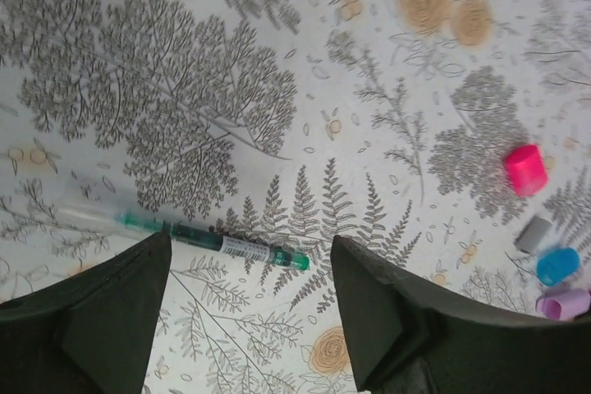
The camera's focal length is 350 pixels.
* **axial distance tip to the blue cap (millimeters):** 72
* **left or right the blue cap:** right
